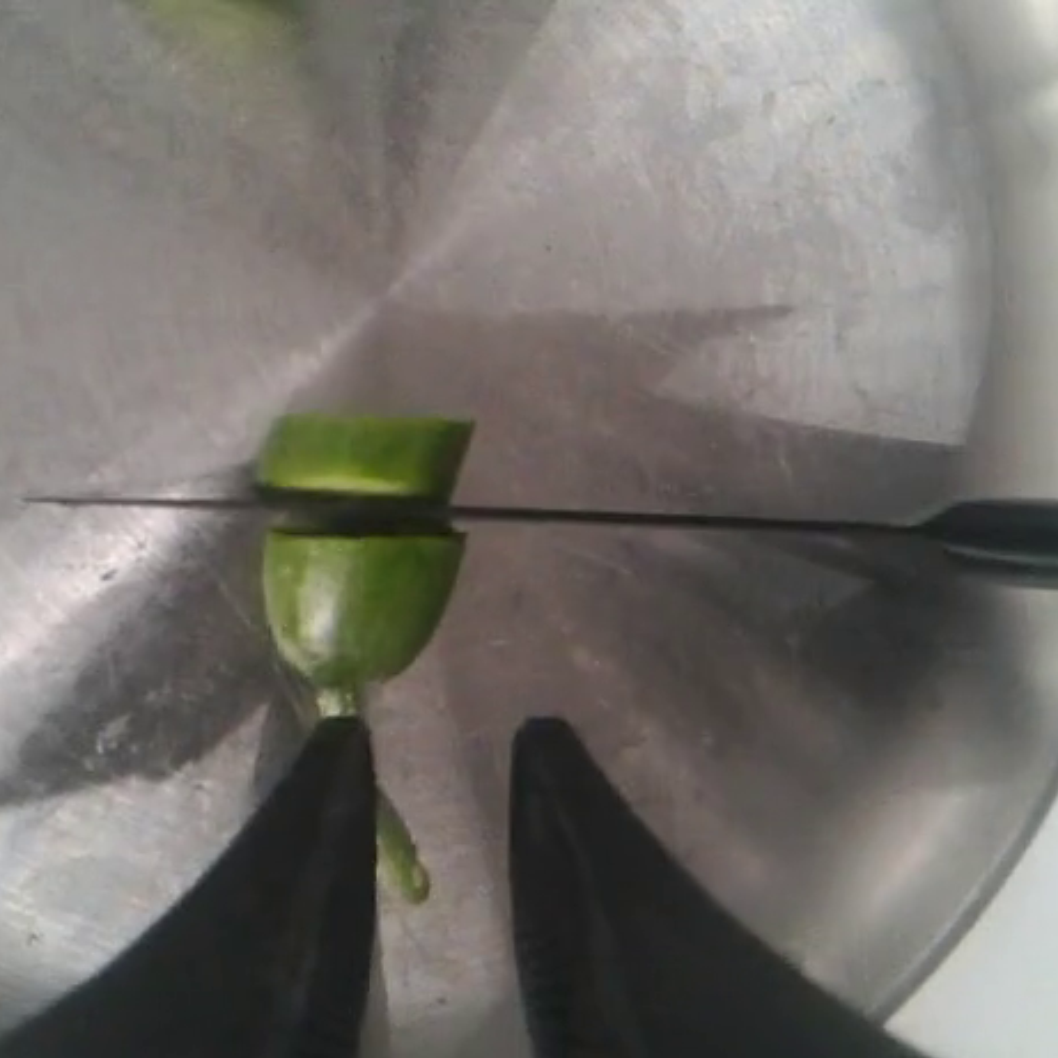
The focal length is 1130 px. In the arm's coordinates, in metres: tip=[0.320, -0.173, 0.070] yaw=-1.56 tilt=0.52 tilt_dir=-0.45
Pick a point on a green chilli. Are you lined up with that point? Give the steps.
Green chilli: at (361, 602)
Spot straight below the gripper: (370, 753)
Gap right in the picture ≈ -0.009 m
Gap up in the picture ≈ 0.020 m
Picture right, in the arm's axes = (cos(yaw), sin(yaw)) = (cos(-1.56), sin(-1.56)) = (0.011, -1.000)
Picture up, in the arm's axes = (-sin(yaw), cos(yaw)) = (1.000, 0.011)
Move = gap right * picture right + gap up * picture up = -0.009 * (0.011, -1.000) + 0.020 * (1.000, 0.011) = (0.020, 0.009) m
New position = tip + move = (0.320, -0.173) + (0.020, 0.009) = (0.340, -0.164) m
Distance to move = sqrt(0.020^2 + 0.009^2) = 0.022 m
Lined up (within 0.02 m)? 0.022 >= 0.02, so no
